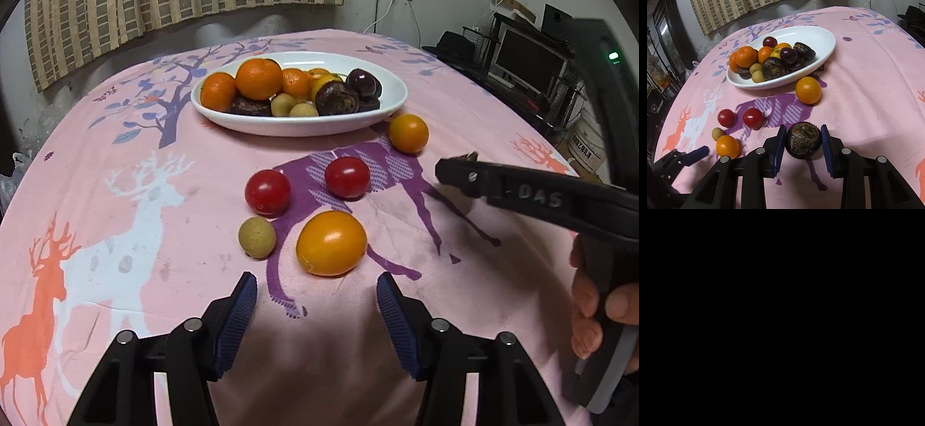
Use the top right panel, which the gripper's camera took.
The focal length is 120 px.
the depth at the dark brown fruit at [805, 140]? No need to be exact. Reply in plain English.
The range from the camera to the dark brown fruit at [805, 140] is 10cm.
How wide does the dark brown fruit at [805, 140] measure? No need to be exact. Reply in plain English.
For the dark brown fruit at [805, 140], the width is 3cm.
